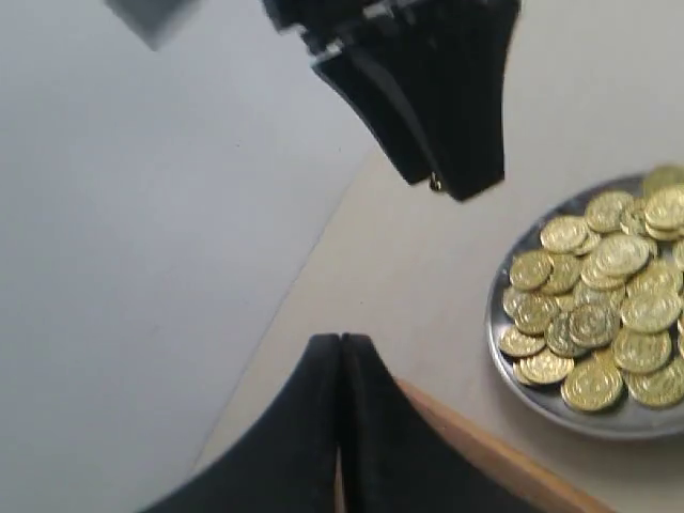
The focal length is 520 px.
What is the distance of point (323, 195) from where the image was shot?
0.714 meters

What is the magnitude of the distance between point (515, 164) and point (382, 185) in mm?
198

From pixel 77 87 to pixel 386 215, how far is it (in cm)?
35.5

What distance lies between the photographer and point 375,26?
6.22 inches

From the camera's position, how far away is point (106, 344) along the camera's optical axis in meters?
0.560

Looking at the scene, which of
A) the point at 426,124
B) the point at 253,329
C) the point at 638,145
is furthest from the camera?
the point at 253,329

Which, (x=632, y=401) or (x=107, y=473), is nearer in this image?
(x=632, y=401)

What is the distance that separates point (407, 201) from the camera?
61.2 cm

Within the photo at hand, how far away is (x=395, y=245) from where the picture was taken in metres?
0.577

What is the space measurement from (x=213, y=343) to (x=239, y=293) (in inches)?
2.63

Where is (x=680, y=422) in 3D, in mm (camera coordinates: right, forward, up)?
(181, 283, -101)

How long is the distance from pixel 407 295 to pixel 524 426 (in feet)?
0.604

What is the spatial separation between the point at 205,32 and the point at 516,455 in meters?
0.549

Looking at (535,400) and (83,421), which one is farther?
(83,421)

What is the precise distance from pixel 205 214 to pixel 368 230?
0.635 ft

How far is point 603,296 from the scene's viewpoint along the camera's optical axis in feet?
1.172

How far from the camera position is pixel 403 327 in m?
0.492

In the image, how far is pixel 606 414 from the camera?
1.038 feet

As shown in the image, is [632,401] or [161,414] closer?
[632,401]

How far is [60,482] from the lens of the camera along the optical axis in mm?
537

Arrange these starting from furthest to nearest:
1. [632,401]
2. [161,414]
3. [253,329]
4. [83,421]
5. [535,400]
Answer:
1. [253,329]
2. [161,414]
3. [83,421]
4. [535,400]
5. [632,401]

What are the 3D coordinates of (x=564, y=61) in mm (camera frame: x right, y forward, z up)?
(237, 559, 180)

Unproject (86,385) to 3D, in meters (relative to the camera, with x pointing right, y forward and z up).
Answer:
(-0.263, 0.549, -0.158)
